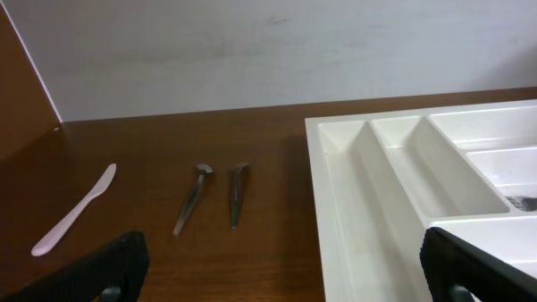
the long shiny metal handle at x=193, y=197 forward distance from tips along the gripper's pointing direction: 9in
gripper tip distance to the silver metal fork at x=527, y=204: 14in
hand lateral shift for the long shiny metal handle at x=193, y=197: 5in to the left
